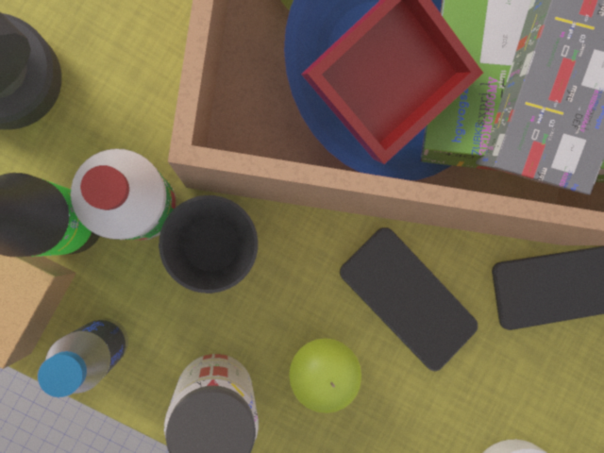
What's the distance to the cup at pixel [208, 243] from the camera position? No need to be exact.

It's about 539 mm away.

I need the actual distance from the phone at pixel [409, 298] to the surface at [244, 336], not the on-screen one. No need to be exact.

Somewhere around 169 mm.

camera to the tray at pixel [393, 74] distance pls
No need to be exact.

452 mm from the camera.

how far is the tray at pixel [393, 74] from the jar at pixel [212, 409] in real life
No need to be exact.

Estimated: 299 mm.

